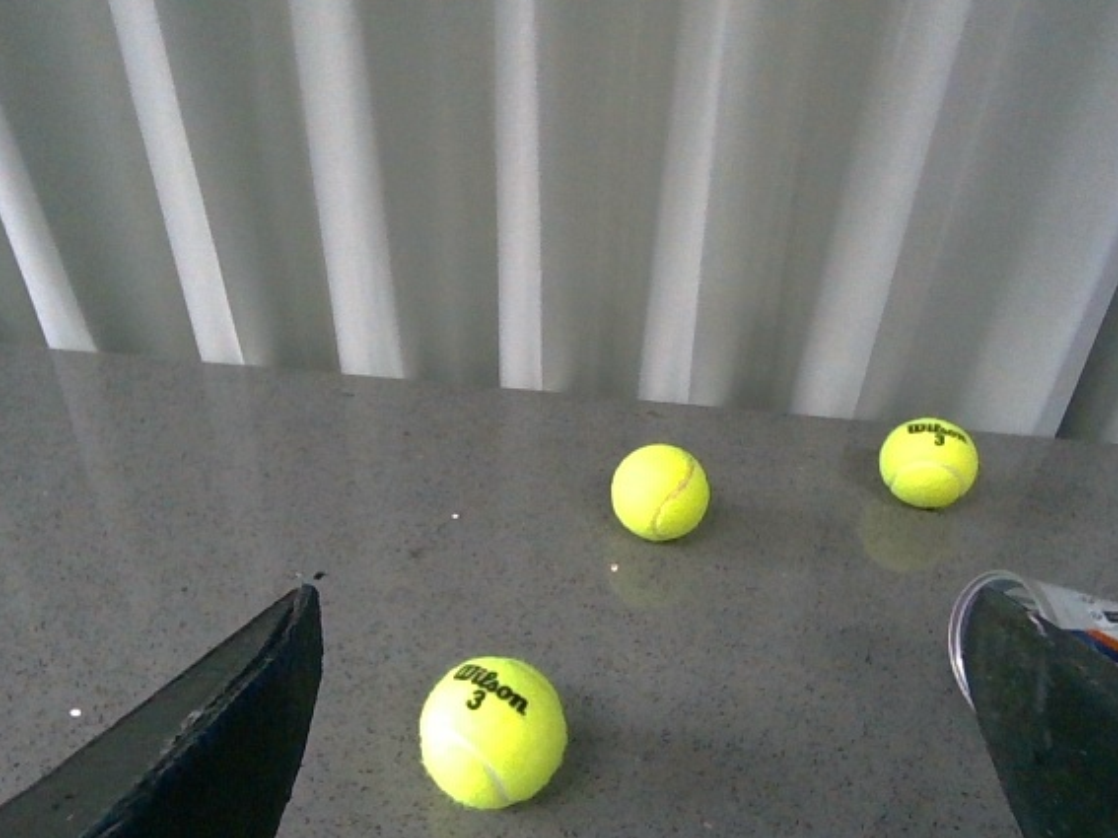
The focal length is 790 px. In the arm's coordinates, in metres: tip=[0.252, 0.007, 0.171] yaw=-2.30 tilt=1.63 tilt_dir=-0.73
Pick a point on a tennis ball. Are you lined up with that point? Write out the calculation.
Tennis ball: pixel (493, 720)
Going straight down, the gripper lands: below the image
Gap right in the image: about -0.035 m
Gap up in the image: about 0.180 m
Image right, in the arm's axes = (cos(yaw), sin(yaw)) = (cos(-2.30), sin(-2.30)) = (-0.666, -0.746)
Image up, in the arm's axes = (-sin(yaw), cos(yaw)) = (0.746, -0.666)
Move = gap right * image right + gap up * image up = -0.035 * (-0.666, -0.746) + 0.180 * (0.746, -0.666) = (0.158, -0.094) m
New position = tip + move = (0.252, 0.007) + (0.158, -0.094) = (0.410, -0.087) m
Length of the move = sqrt(0.158^2 + (-0.094)^2) = 0.184 m
Lined up (within 0.02 m)? 0.184 >= 0.02, so no
